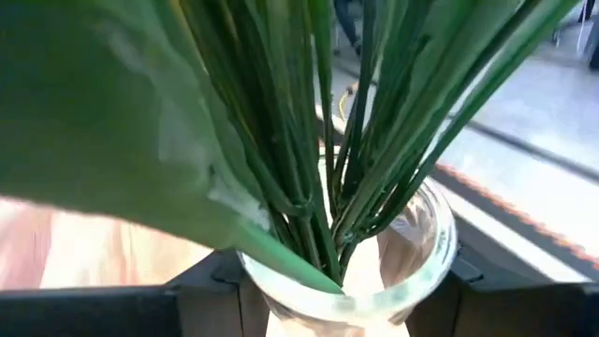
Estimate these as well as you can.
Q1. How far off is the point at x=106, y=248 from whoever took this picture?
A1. 30.3 cm

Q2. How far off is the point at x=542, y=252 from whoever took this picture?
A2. 20.6 cm

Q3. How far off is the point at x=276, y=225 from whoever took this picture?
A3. 7.3 cm

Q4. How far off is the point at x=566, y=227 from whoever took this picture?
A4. 115.6 cm

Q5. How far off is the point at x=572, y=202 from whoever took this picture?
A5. 123.5 cm

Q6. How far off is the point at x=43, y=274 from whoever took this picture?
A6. 28.9 cm

